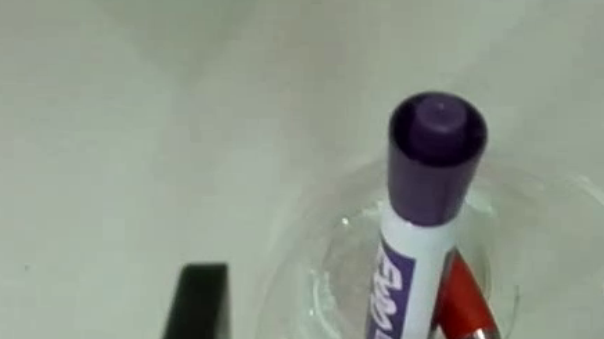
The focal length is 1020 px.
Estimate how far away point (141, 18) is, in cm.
27.2
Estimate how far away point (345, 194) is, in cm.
28.6
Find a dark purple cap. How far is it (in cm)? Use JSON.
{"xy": [434, 125], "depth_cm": 18.6}
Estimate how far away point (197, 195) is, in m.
0.280
